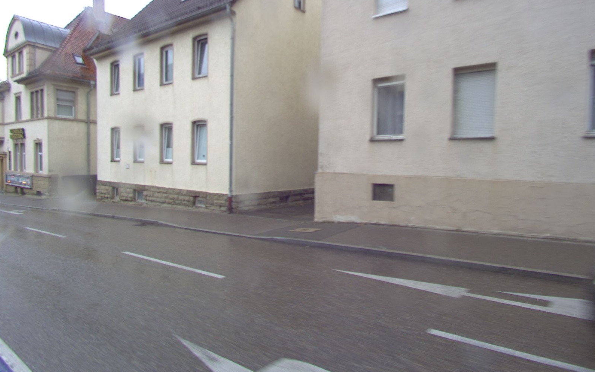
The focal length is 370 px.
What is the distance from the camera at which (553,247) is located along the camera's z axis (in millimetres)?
7139

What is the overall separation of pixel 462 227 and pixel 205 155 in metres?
9.12

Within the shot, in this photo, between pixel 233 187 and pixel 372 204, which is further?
pixel 233 187

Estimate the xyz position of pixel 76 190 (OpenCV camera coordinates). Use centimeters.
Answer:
(-1397, 27, 2293)

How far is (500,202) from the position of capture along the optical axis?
7683 mm

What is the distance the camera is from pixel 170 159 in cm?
1490

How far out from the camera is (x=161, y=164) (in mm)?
14978

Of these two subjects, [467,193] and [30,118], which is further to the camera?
[30,118]

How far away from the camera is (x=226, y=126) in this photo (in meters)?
12.6

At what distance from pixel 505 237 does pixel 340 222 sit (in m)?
3.83

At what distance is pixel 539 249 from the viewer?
7.24 metres

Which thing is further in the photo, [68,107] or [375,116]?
[68,107]

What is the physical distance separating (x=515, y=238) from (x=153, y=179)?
13.0 metres

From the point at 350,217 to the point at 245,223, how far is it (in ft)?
9.78

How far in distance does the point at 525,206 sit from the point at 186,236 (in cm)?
1098

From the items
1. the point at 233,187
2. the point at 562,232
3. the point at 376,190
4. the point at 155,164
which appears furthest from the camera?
the point at 155,164

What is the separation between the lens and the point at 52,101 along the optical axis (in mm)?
22358

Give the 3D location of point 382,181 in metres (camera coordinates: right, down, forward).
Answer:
(2.09, -0.12, 9.20)

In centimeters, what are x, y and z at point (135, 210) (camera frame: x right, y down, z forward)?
(-649, 94, 1465)

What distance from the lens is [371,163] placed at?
938 centimetres

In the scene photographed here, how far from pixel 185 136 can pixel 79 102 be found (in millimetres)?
14401

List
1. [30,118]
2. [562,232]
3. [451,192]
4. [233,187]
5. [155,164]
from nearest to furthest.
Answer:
[562,232] < [451,192] < [233,187] < [155,164] < [30,118]

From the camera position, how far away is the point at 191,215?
12448 millimetres
